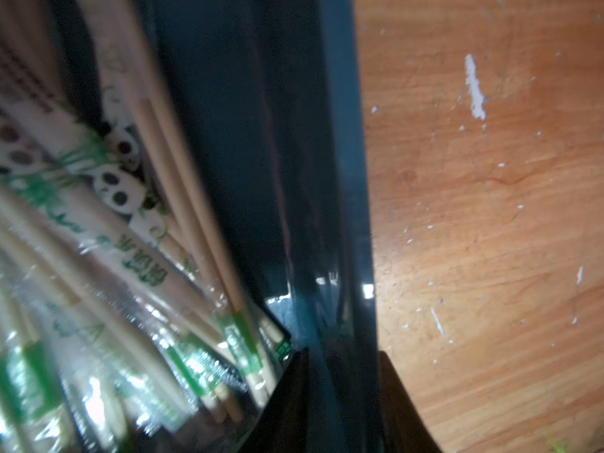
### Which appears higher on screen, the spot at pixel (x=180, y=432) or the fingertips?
the fingertips

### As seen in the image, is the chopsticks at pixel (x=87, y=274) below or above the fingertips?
above

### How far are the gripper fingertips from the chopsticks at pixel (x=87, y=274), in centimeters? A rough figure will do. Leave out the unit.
9

